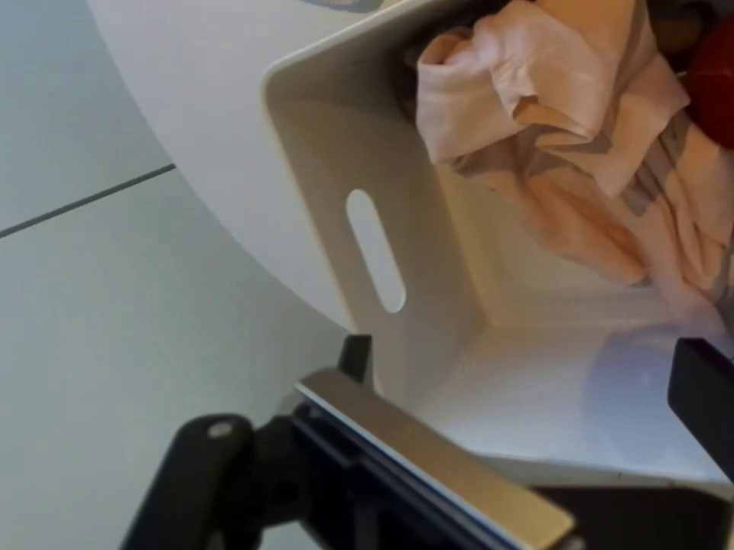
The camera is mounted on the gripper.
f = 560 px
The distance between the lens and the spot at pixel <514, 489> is 81 mm.
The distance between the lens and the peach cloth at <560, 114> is 268 mm.
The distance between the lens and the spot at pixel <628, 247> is 374 mm.
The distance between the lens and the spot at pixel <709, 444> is 134 mm.
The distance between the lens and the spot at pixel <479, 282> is 512 mm.
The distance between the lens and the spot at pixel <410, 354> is 446 mm.
